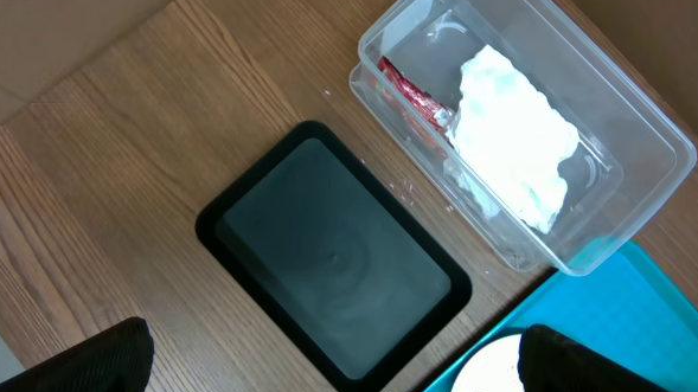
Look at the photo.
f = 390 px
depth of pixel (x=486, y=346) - 44 cm
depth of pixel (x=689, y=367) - 46 cm
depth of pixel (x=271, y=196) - 45 cm
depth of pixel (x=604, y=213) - 46 cm
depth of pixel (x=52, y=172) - 44 cm
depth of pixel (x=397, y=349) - 44 cm
